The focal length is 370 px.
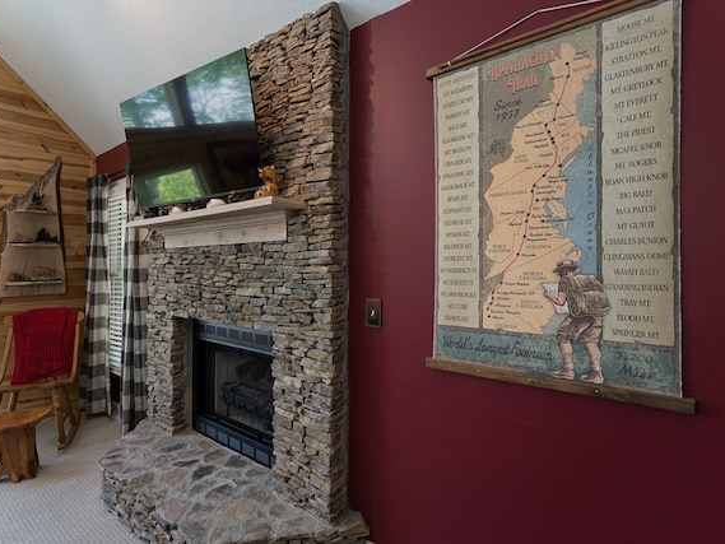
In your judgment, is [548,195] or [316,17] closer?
[548,195]

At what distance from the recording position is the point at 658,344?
1.07 meters

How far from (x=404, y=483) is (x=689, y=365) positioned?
1.14 m

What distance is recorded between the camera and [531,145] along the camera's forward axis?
4.17ft

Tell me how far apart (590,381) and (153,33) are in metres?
2.86

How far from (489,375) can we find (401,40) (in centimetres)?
142

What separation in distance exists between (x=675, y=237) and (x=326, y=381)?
1366 millimetres

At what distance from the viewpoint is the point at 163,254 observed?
2532 millimetres

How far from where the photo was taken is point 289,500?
1.78 meters

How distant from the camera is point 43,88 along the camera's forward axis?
3257 mm

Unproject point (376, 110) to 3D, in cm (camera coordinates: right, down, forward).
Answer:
(6, -72, 167)

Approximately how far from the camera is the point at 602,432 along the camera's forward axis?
1.17m

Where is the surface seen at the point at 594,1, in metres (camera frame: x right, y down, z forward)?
(0.73, -0.85, 1.16)

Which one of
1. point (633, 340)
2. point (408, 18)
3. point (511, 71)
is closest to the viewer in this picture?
point (633, 340)

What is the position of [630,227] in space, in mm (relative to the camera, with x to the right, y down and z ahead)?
(800, -134, 1100)

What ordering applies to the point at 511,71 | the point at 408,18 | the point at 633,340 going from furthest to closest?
the point at 408,18 → the point at 511,71 → the point at 633,340

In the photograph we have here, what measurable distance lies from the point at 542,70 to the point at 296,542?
2.07 meters

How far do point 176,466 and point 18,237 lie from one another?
2.61 meters

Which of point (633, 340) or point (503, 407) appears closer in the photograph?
point (633, 340)

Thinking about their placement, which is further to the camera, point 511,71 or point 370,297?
point 370,297

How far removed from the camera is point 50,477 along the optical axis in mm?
2526

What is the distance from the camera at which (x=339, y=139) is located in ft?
5.59

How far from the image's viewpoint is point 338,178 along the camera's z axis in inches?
66.9
